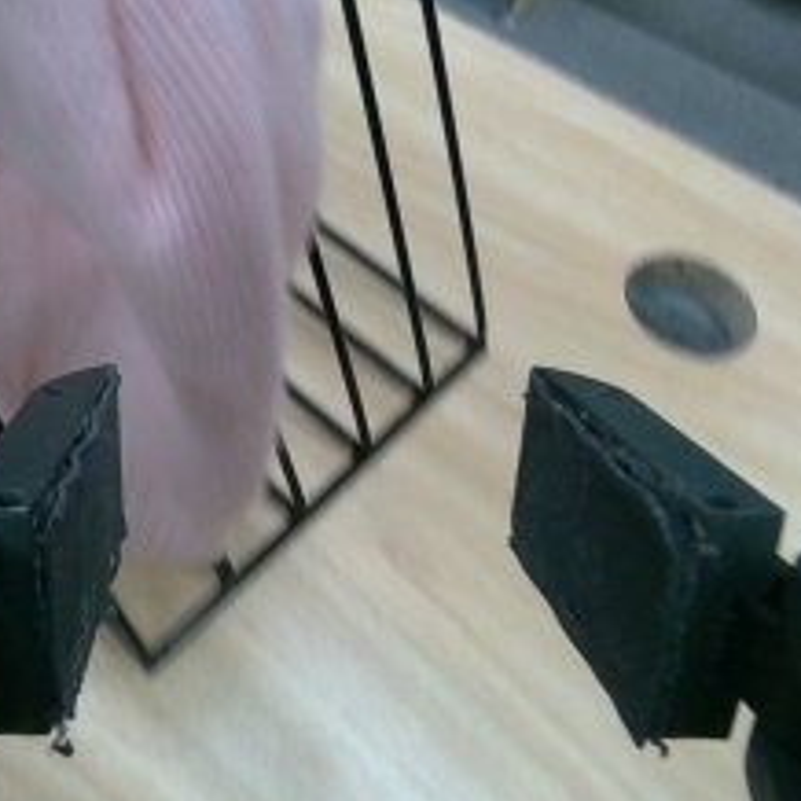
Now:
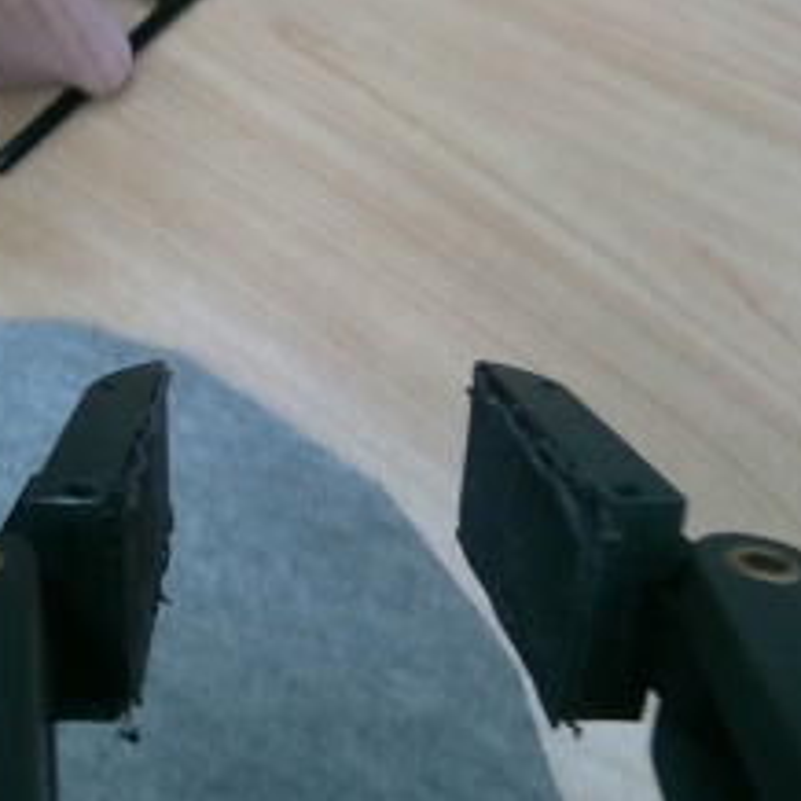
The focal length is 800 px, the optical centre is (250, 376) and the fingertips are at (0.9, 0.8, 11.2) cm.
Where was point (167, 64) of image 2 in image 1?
[291, 572]
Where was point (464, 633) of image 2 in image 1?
out of view
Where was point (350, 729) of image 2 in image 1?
out of view
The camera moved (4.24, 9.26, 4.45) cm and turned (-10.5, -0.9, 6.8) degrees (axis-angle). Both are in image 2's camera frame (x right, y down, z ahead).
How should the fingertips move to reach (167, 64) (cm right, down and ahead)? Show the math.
Same point in image 1: (291, 572)
Lens distortion: small
Corrected for the turn = (291, 572) rotated by (10.5, 0.9, -6.8) degrees = (316, 415)
Disparity in y = 415 - 64 = 351 px
Pixels from centre = 415 - 376 = 39 px
Depth = (focal length × move down - pixels from centre × move ahead) / disparity = (800 × 9.26 - 39 × 4.45) / 351 = (7408 - 173.55) / 351 = 7234.45 / 351 = 20.6 cm
Right of the camera = (x - centre x) × depth / focal length = (167 - 250) × 20.6 / 800 = -2.1 cm
Down from the camera = (y - centre y) × depth / focal length = (64 - 376) × 20.6 / 800 = -8.0 cm
Offset = (right, down, depth) - fingertips = (-2.1, -8.0, 20.6) - (0.9, 0.8, 11.2) = (-3.0, -8.8, 9.4) cm
Between the fingers? no
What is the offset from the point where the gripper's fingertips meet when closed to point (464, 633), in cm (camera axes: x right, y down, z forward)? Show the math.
Same point in image 1: out of view, so can't triangulate
Depth by eye ≈ 14.9 cm
Right of the camera = (x - centre x) × depth / focal length = (464 - 250) × 14.9 / 800 = 4.0 cm
Down from the camera = (y - centre y) × depth / focal length = (633 - 376) × 14.9 / 800 = 4.8 cm
Offset = (right, down, depth) - fingertips = (4.0, 4.8, 14.9) - (0.9, 0.8, 11.2) = (3.1, 4.0, 3.7) cm
Between the fingers? no
